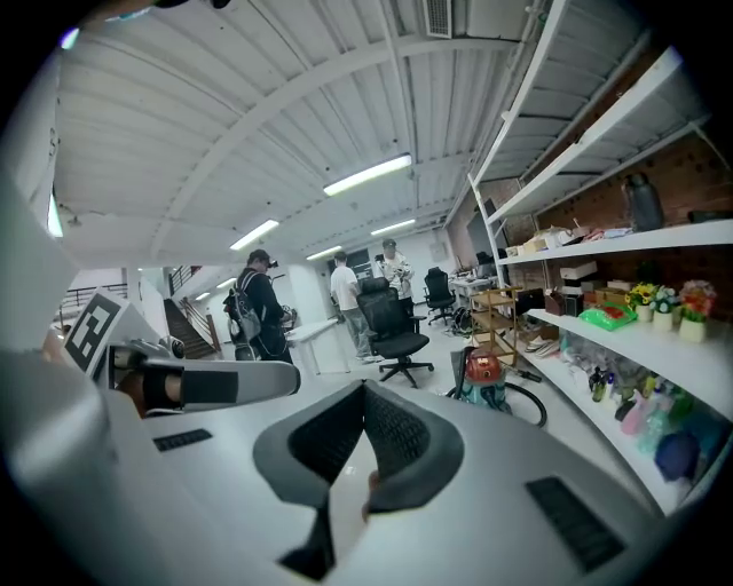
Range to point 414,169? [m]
Its depth is about 2.149 m.
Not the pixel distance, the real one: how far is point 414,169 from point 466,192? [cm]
It's about 162.3 cm.
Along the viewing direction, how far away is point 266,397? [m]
It's 0.087 m away.
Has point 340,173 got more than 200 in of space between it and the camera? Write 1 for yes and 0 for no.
0
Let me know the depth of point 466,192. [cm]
295.2 cm.
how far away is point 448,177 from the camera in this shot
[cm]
291.5 cm from the camera.
